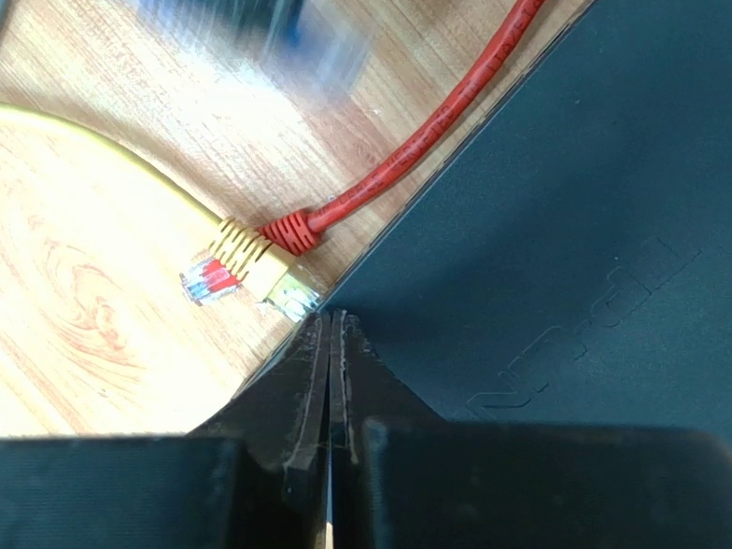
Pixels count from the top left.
**Question:** Point to a loose yellow plug. If it isn't there, say "none".
**Answer:** 245,270

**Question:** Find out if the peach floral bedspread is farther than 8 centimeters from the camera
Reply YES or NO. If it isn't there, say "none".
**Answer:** none

